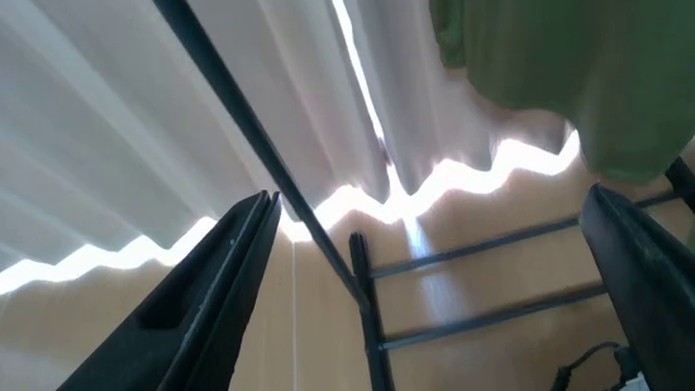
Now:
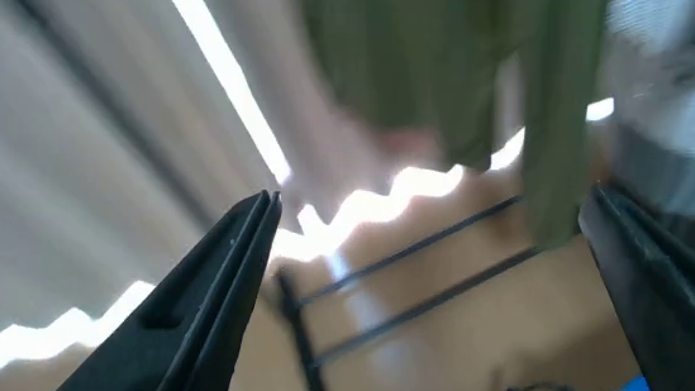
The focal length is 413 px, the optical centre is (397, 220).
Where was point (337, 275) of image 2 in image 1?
[415, 249]
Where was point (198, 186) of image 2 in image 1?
[281, 132]
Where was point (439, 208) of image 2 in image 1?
[545, 186]
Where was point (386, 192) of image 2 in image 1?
[487, 166]
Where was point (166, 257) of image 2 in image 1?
[239, 199]
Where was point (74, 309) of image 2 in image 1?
[143, 237]
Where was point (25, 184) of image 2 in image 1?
[104, 109]
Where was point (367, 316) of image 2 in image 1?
[444, 305]
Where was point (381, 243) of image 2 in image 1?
[471, 222]
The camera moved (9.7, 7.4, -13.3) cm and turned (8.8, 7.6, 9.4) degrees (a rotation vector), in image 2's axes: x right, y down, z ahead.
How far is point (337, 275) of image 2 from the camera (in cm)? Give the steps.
In image 1: (415, 249)
Lens distortion: small
Corrected for the turn = (415, 249) rotated by (-8.8, -7.6, -9.4) degrees = (370, 315)
Parallax in y = 315 - 275 = 40 px
Pixels from centre = 315 - 220 = 95 px
Depth = (focal length * move down - pixels from centre * move ahead) / parallax = (413 * 7.4 - 95 * (-13.3)) / 40 = (3056.2 - (-1263.5)) / 40 = 4319.7 / 40 = 108.0 cm
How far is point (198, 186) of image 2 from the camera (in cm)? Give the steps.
In image 1: (281, 132)
Lens distortion: small
Corrected for the turn = (281, 132) rotated by (-8.8, -7.6, -9.4) degrees = (214, 219)
Parallax in y = 219 - 186 = 33 px
Pixels from centre = 219 - 220 = -1 px
Depth = (focal length * move down - pixels from centre * move ahead) / parallax = (413 * 7.4 - (-1) * (-13.3)) / 33 = (3056.2 - 13.3) / 33 = 3042.9 / 33 = 92.2 cm
